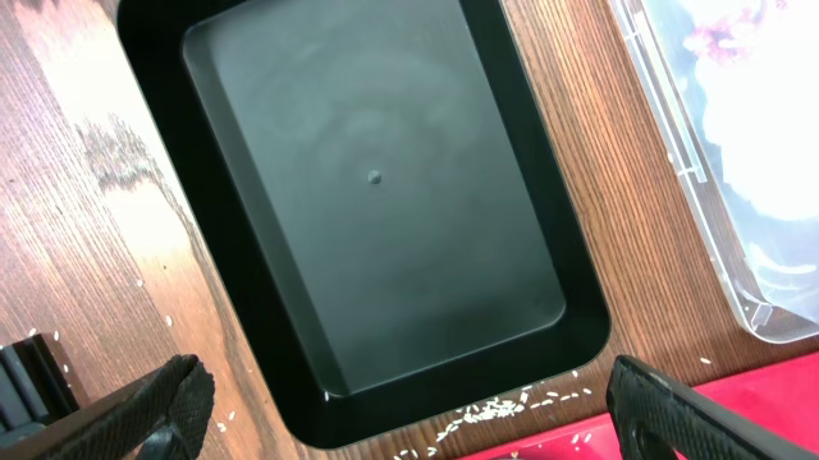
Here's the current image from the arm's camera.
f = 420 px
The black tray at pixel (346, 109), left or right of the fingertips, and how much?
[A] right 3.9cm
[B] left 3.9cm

B

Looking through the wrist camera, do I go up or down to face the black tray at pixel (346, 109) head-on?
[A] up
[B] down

A

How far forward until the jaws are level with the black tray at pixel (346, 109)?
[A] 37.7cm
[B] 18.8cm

B

